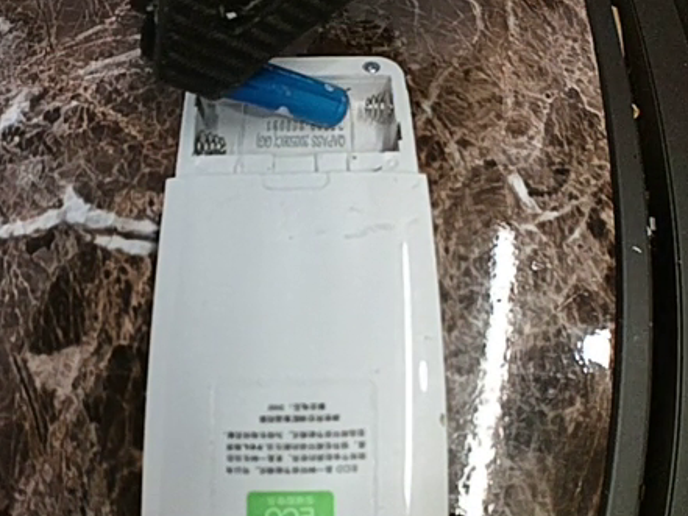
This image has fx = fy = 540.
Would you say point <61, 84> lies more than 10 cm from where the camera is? Yes.
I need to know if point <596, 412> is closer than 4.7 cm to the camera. No.
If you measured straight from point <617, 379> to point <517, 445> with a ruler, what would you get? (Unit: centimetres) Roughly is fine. 3 cm.
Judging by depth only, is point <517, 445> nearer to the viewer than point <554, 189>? Yes.
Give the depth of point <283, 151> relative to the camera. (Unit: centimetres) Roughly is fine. 11 cm.
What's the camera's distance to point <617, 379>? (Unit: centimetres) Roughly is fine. 11 cm.
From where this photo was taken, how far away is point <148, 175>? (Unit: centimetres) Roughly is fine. 12 cm.
